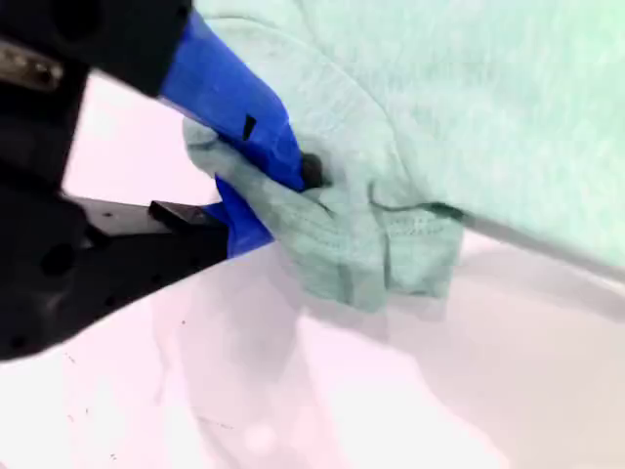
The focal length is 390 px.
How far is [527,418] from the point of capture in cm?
7.6

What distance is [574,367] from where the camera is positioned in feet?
0.234

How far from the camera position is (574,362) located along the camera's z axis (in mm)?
71

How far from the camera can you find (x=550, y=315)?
0.073m

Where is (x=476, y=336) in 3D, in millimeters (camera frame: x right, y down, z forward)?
(34, 21, 81)

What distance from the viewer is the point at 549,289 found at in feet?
0.239

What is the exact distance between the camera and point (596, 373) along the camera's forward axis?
6.9cm

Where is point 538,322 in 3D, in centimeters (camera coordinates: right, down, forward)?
(4.4, 1.6, 7.4)

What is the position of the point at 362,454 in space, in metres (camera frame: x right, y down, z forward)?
(0.012, 0.055, 0.098)

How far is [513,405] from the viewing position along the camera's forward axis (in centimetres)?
7.8

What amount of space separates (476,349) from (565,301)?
0.79 inches

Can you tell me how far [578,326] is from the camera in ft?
0.232

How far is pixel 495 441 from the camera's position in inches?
3.13
